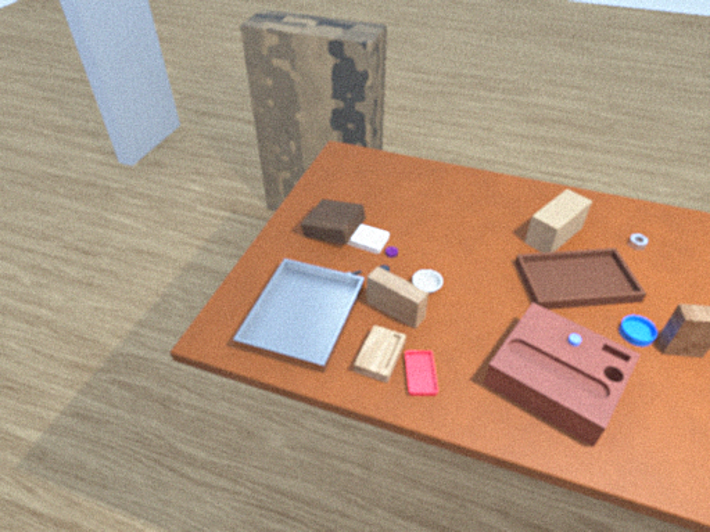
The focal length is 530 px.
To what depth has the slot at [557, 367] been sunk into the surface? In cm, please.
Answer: 1.1
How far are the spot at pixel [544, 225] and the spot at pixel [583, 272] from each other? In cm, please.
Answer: 12.3
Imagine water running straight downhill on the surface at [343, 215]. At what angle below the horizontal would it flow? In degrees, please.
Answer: 9
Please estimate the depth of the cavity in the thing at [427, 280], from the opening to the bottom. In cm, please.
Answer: 1.5
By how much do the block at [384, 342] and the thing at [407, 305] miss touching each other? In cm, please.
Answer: 3.7
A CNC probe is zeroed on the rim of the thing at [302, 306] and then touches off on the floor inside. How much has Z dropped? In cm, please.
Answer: 1.9
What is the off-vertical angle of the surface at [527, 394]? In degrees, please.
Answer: 1
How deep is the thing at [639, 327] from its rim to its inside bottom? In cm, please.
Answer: 1.3
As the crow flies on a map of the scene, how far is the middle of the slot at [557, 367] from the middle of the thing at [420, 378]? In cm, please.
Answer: 21.4
